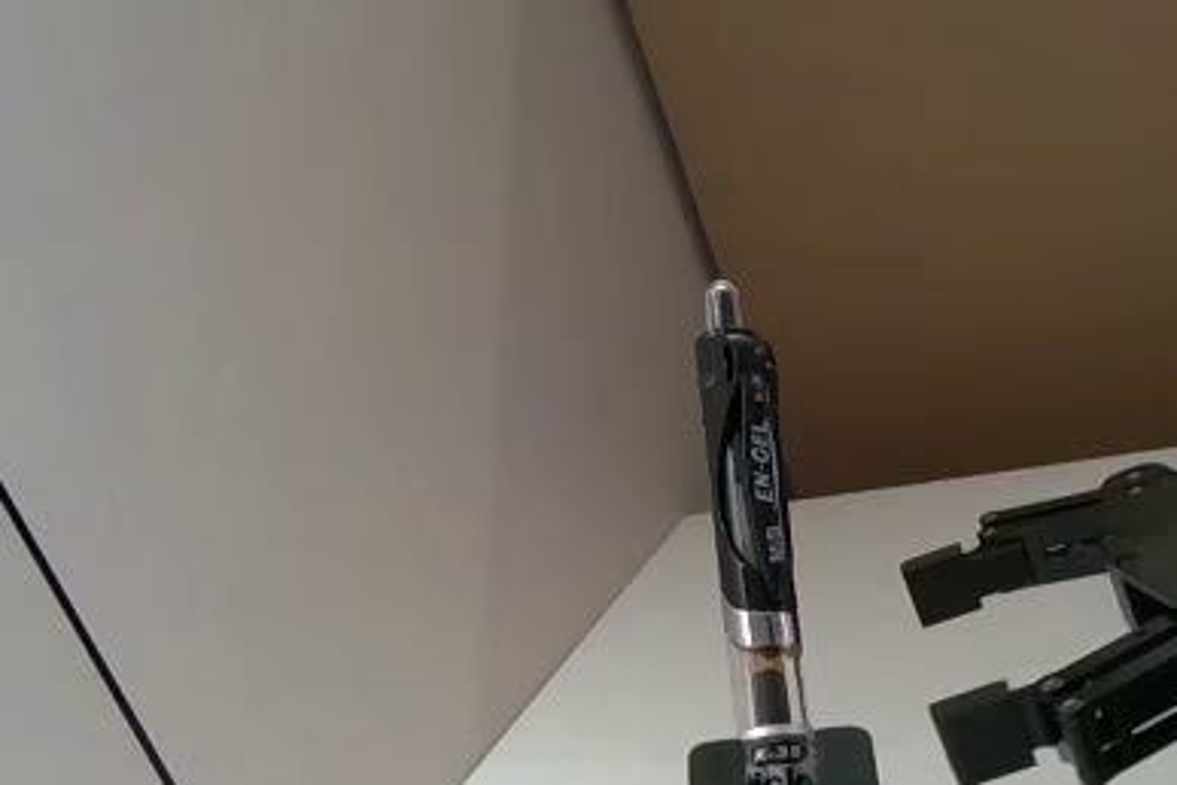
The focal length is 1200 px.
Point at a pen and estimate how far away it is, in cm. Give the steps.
Position in the image: (734, 360)
Edge pixels: (720, 567), (792, 560)
Apparent size = sqrt((792 - 720)^2 + (567 - 560)^2) = 72 px
Physical size ≈ 1.1 cm
Distance = focal length * physical size / apparent size = 1200 * 1.1 / 72 = 18.3 cm
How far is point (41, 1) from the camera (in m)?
0.49
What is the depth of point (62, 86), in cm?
49.1
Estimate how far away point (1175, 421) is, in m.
0.82
